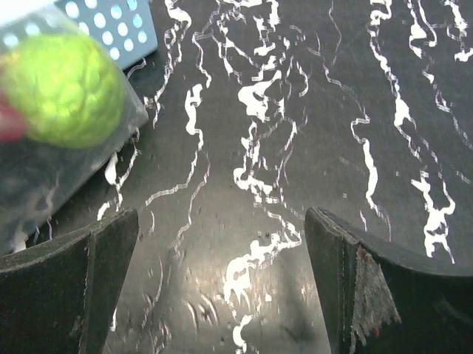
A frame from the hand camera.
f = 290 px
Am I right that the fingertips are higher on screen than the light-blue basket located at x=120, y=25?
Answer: no
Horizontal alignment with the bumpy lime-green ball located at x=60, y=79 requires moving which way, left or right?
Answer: left
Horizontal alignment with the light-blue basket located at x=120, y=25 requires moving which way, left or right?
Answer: left
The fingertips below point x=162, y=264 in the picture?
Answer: no
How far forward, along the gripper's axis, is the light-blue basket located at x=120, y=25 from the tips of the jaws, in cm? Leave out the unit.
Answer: 16
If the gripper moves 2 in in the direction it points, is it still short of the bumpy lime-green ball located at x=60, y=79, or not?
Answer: yes
